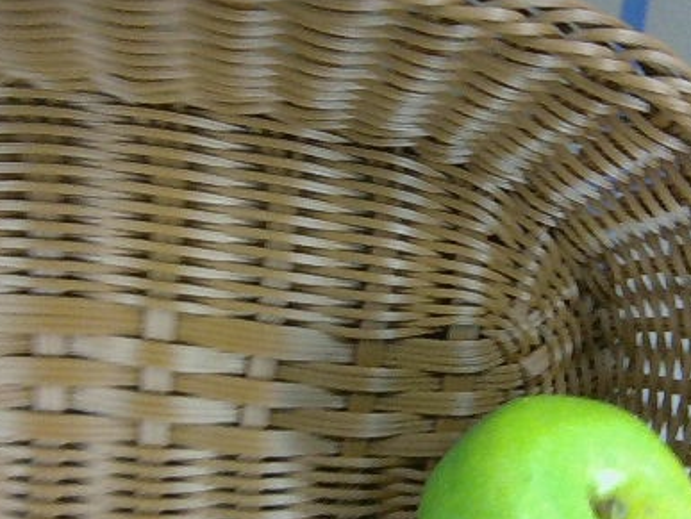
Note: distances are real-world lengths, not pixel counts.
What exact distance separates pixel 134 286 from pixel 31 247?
0.031 meters

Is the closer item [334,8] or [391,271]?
[334,8]

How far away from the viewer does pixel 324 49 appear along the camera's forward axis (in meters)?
0.223

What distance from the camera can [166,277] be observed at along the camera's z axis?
0.822ft

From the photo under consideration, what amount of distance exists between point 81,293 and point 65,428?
4.1 cm

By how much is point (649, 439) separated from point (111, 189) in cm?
17.6

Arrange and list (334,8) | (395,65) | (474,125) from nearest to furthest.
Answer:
1. (334,8)
2. (395,65)
3. (474,125)

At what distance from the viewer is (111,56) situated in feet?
0.739

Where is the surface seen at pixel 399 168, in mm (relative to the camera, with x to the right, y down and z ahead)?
(17, -29, 268)

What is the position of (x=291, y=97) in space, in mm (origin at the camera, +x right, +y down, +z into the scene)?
(-16, -47, 243)

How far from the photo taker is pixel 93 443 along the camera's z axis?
252mm

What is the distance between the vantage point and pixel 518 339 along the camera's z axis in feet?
0.927

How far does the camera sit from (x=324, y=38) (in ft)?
0.713

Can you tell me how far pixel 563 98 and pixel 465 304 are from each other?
7.7 centimetres

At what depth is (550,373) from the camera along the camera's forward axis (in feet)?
0.949

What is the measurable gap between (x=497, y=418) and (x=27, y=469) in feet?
0.462

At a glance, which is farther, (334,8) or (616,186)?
(616,186)

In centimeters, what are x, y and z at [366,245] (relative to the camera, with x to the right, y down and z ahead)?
(0.7, -0.5, 26.7)

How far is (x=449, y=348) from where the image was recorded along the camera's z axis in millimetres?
277

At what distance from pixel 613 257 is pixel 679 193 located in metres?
0.039

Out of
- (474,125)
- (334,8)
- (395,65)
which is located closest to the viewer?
(334,8)

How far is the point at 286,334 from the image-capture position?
262 mm

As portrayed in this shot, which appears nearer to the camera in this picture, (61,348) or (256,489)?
(61,348)
